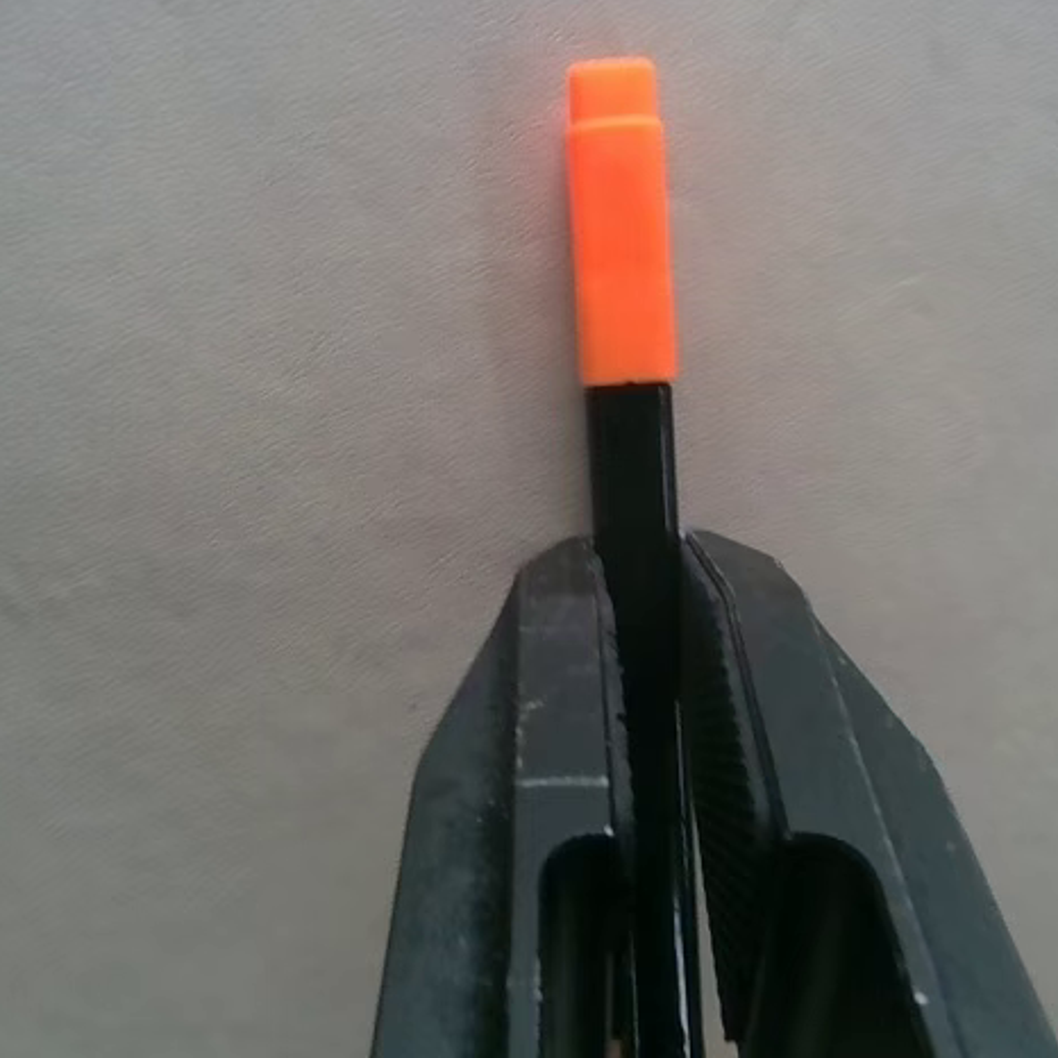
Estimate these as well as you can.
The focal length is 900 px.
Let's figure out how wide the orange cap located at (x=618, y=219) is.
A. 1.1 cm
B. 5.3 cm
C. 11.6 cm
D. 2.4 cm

A. 1.1 cm

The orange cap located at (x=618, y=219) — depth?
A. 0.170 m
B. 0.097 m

B. 0.097 m

